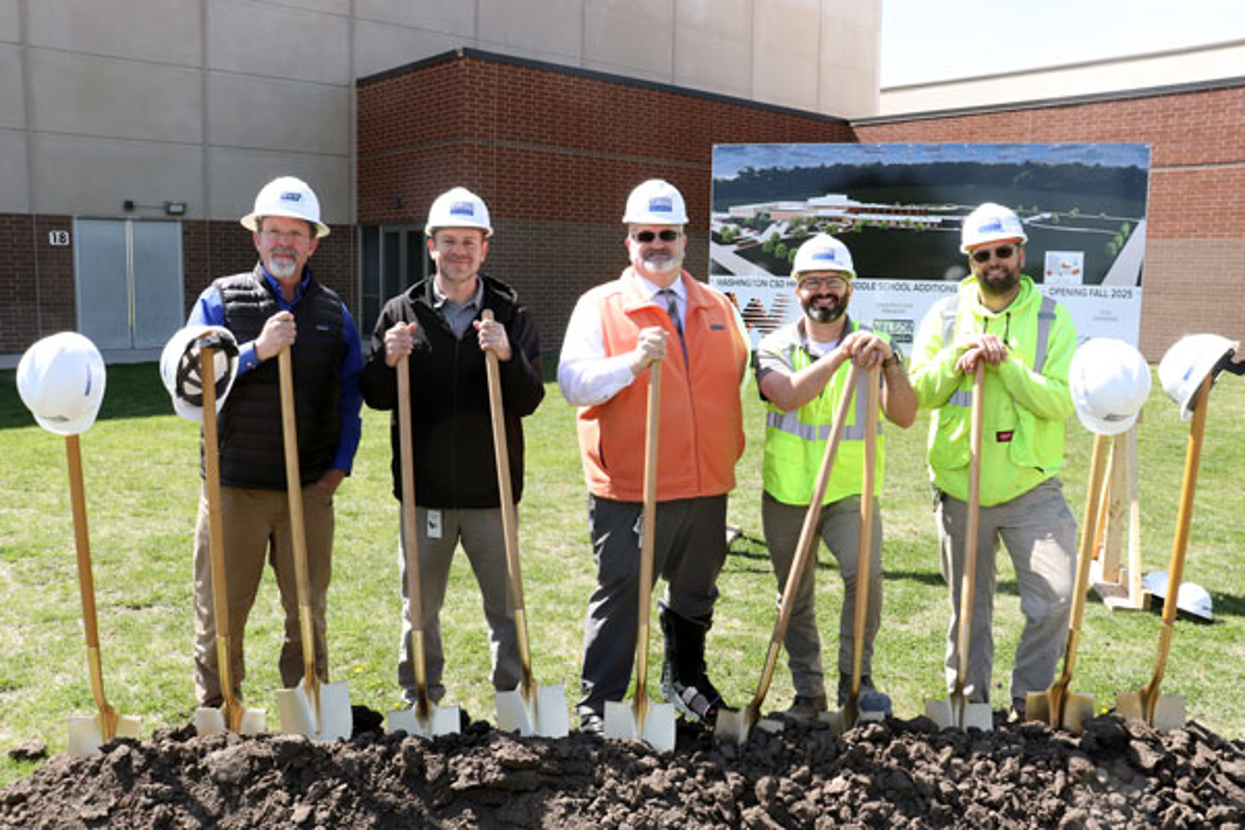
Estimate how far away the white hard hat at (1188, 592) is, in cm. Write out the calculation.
Edge pixels: (1142, 579), (1213, 608)
Physical size ≈ 40.7 cm
Size in pixels = √((1213 - 1142)² + (608 - 579)²) = 77 px
Focal length ≈ 1070 px
Distance from the camera = focal length · physical size / size in pixels = 1070 · 40.7 / 77 = 565.6 cm
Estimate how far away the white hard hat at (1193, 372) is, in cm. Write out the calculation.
Edge pixels: (1237, 341), (1177, 407)
Physical size ≈ 26.8 cm
Size in pixels = √((1237 - 1177)² + (407 - 341)²) = 89 px
Distance from the camera = focal length · physical size / size in pixels = 1070 · 26.8 / 89 = 322.2 cm
